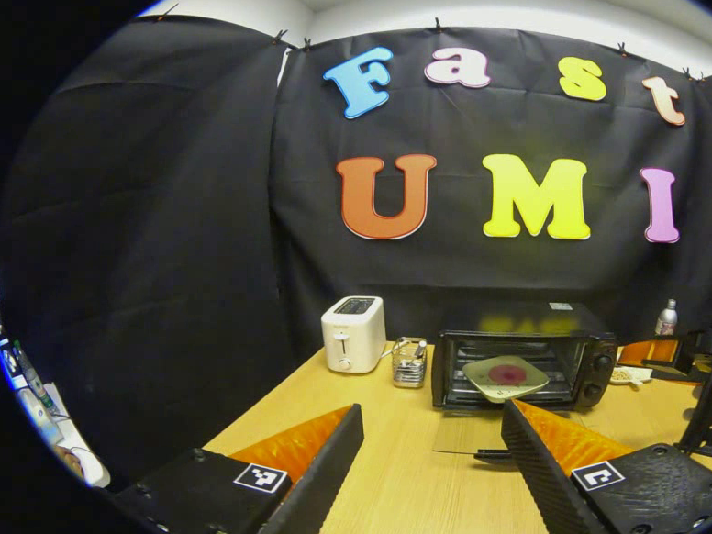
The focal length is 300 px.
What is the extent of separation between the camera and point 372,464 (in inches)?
13.83

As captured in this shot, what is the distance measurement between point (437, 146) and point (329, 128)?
366 mm

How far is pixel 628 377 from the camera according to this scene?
38.1 cm

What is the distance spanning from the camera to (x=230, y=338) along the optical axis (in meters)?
0.804

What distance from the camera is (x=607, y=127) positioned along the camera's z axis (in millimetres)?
566

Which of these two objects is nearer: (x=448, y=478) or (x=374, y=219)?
(x=448, y=478)

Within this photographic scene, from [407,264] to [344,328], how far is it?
1.048 ft

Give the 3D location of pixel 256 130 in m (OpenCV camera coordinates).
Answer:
(-0.345, -0.481, 0.806)

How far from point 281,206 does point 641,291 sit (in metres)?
1.186

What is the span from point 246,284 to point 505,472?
82.4 centimetres

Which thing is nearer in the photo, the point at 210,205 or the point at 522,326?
the point at 522,326

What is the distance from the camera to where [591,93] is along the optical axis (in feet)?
1.852

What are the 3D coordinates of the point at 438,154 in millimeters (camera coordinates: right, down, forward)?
(222, -381, 785)

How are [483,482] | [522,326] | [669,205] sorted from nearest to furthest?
1. [483,482]
2. [522,326]
3. [669,205]

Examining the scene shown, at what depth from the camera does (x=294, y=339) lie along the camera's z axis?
99.2 centimetres

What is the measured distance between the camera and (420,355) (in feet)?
1.990

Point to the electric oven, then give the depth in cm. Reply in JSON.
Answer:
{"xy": [524, 318], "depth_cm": 45.3}

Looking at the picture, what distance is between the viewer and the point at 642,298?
1.873ft
